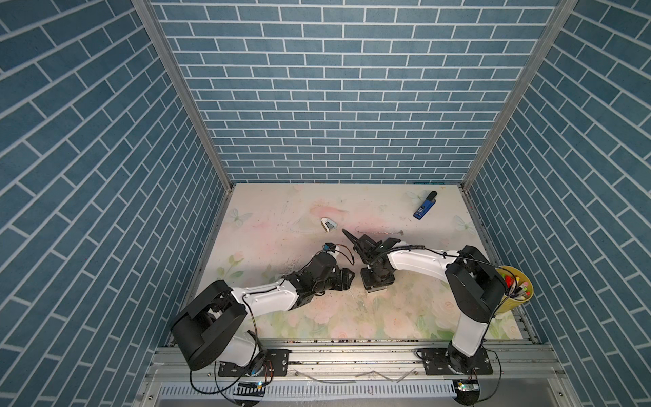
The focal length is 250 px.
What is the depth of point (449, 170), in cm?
121.3
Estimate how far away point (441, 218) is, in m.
1.123
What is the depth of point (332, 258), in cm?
71.7
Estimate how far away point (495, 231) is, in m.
1.068
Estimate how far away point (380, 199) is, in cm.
118.5
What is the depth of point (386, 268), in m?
0.678
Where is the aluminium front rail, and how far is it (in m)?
(396, 360), 0.768 m
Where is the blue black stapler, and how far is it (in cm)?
(422, 211), 110.3 cm
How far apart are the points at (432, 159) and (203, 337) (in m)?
1.090
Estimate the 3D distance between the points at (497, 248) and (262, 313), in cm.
98.3
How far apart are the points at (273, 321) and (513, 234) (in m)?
0.936
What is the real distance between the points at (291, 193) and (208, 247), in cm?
43.2
